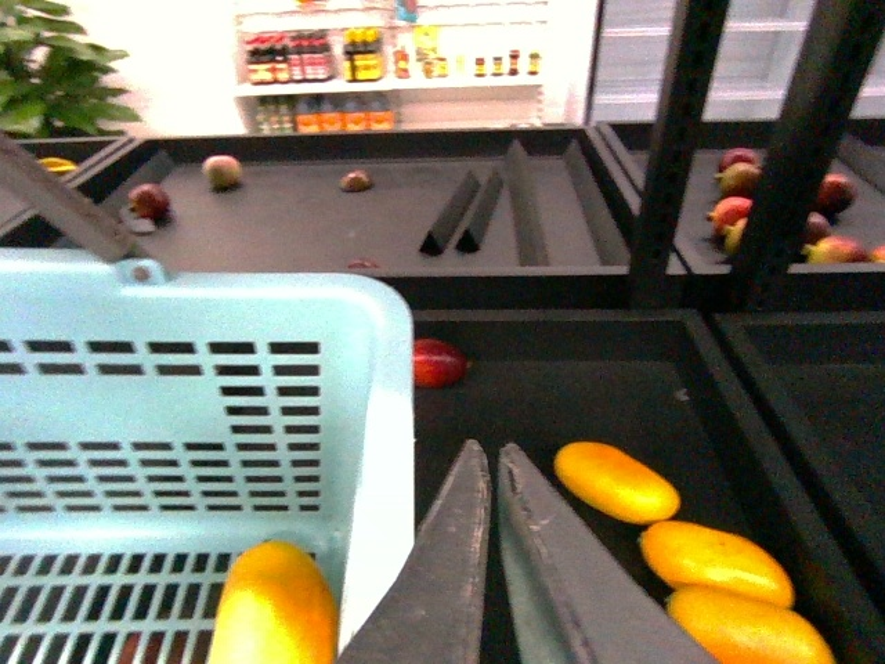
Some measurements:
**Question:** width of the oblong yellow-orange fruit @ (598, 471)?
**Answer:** 6.2 cm.

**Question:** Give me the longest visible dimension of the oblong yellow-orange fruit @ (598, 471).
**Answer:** 12.0 cm.

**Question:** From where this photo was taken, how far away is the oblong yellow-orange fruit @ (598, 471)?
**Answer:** 55.1 cm.

